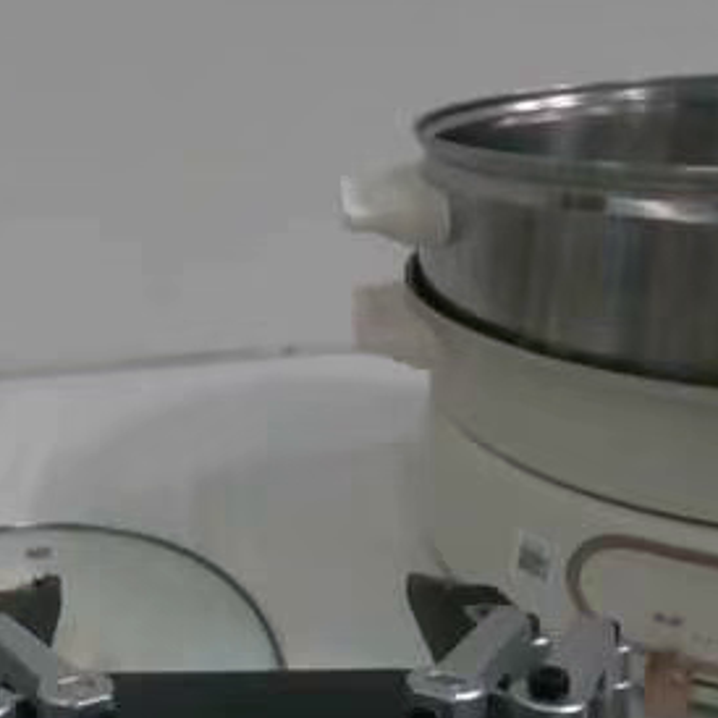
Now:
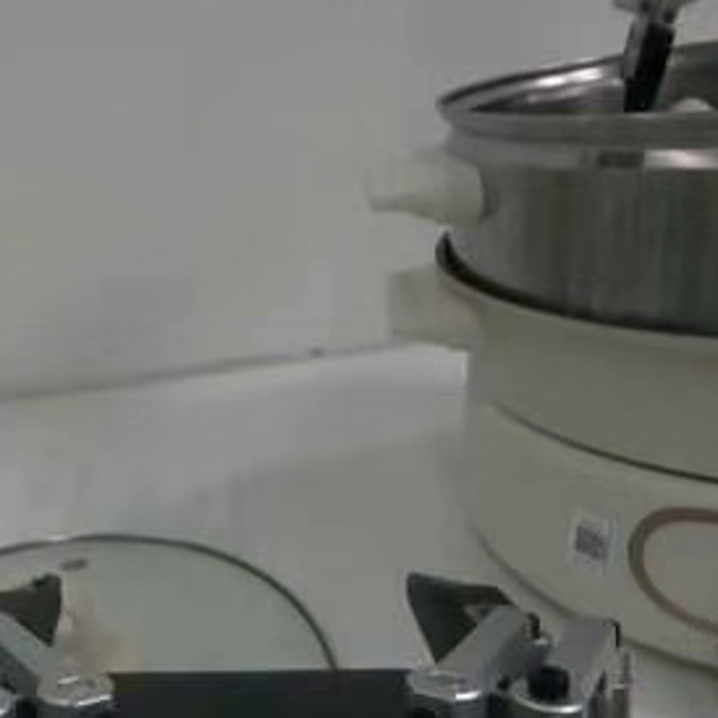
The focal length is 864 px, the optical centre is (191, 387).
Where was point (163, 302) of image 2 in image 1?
[141, 294]
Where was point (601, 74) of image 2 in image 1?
[577, 102]
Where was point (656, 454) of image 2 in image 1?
[598, 484]
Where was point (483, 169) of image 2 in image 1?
[452, 196]
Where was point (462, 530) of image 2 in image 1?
[414, 541]
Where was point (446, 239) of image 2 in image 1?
[415, 259]
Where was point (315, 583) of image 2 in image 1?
[271, 583]
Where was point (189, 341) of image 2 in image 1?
[164, 334]
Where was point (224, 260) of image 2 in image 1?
[202, 257]
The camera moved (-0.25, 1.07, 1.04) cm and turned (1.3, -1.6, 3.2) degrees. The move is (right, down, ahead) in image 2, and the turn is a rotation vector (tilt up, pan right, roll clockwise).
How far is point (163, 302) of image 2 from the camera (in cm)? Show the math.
Match in image 1: (141, 294)
Lens distortion: small
With the camera's turn undone = (141, 294) rotated by (-1.3, 1.6, -3.2) degrees = (161, 316)
Parallax in y = 316 - 302 = 14 px
Pixels from centre = 316 - 387 = -71 px
Depth = (focal length * move down - pixels from centre * move ahead) / parallax = (864 * 1.07 - (-71) * 1.04) / 14 = (924.48 - (-73.84)) / 14 = 998.32 / 14 = 71.3 cm
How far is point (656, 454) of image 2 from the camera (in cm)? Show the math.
Match in image 1: (598, 484)
Lens distortion: small
With the camera's turn undone = (598, 484) rotated by (-1.3, 1.6, -3.2) degrees = (634, 481)
Parallax in y = 481 - 454 = 27 px
Pixels from centre = 481 - 387 = 94 px
Depth = (focal length * move down - pixels from centre * move ahead) / parallax = (864 * 1.07 - 94 * 1.04) / 27 = (924.48 - 97.76) / 27 = 826.72 / 27 = 30.6 cm
